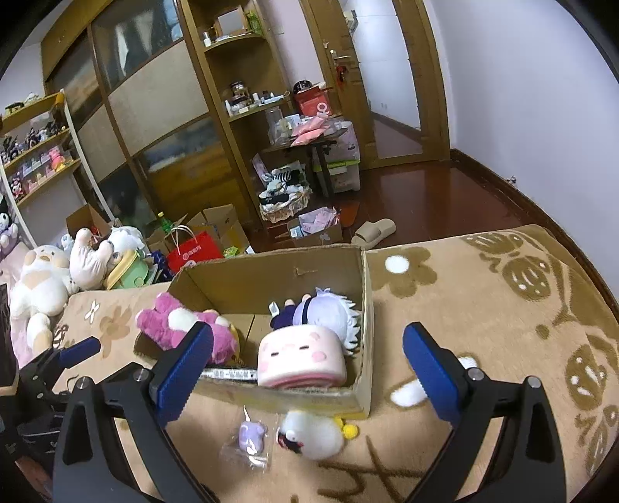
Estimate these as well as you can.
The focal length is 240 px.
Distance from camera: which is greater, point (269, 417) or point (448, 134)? point (448, 134)
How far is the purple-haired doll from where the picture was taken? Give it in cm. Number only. 24.6
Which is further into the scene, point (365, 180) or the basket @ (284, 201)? point (365, 180)
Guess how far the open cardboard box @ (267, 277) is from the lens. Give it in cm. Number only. 28.2
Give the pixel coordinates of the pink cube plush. (300, 360)
